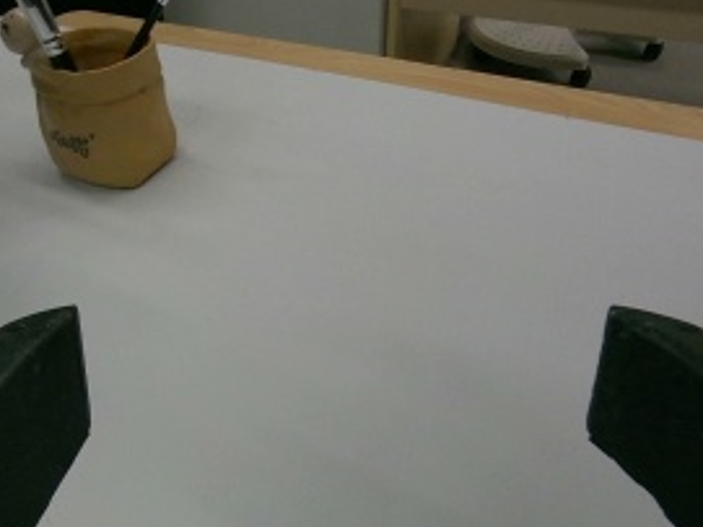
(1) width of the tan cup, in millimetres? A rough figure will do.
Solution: 79 mm
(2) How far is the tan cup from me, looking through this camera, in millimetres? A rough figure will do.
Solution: 326 mm
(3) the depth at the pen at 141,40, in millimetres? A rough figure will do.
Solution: 334 mm
